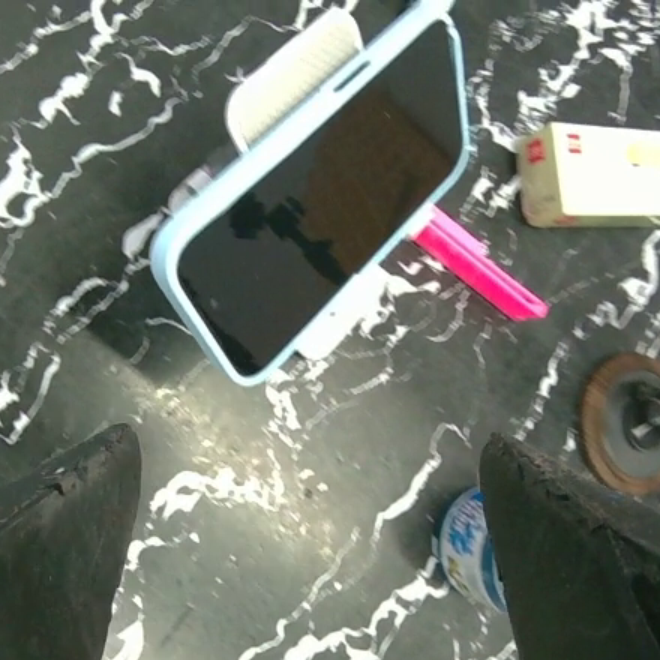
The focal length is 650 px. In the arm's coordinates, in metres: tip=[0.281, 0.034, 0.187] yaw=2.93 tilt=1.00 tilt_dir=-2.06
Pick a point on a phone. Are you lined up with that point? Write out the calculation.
Phone: pixel (305, 210)
Spot straight below the gripper: (167, 426)
Gap right in the image ~ 0.028 m
Gap up in the image ~ 0.079 m
Image right, in the arm's axes = (cos(yaw), sin(yaw)) = (cos(2.93), sin(2.93)) = (-0.978, 0.210)
Image up, in the arm's axes = (-sin(yaw), cos(yaw)) = (-0.210, -0.978)
Move = gap right * image right + gap up * image up = 0.028 * (-0.978, 0.210) + 0.079 * (-0.210, -0.978) = (-0.044, -0.071) m
New position = tip + move = (0.281, 0.034) + (-0.044, -0.071) = (0.237, -0.037) m
Distance to move = sqrt((-0.044)**2 + (-0.071)**2) = 0.084 m
Lined up (within 0.02 m)? 0.084 >= 0.02, so no
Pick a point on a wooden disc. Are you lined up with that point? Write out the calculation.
Wooden disc: pixel (627, 366)
Spot straight below the gripper: (167, 426)
Gap right in the image ~ 0.297 m
Gap up in the image ~ 0.036 m
Image right, in the arm's axes = (cos(yaw), sin(yaw)) = (cos(2.93), sin(2.93)) = (-0.978, 0.210)
Image up, in the arm's axes = (-sin(yaw), cos(yaw)) = (-0.210, -0.978)
Move = gap right * image right + gap up * image up = 0.297 * (-0.978, 0.210) + 0.036 * (-0.210, -0.978) = (-0.298, 0.027) m
New position = tip + move = (0.281, 0.034) + (-0.298, 0.027) = (-0.017, 0.061) m
Distance to move = sqrt((-0.298)**2 + 0.027**2) = 0.299 m
Lined up (within 0.02 m)? 0.299 >= 0.02, so no
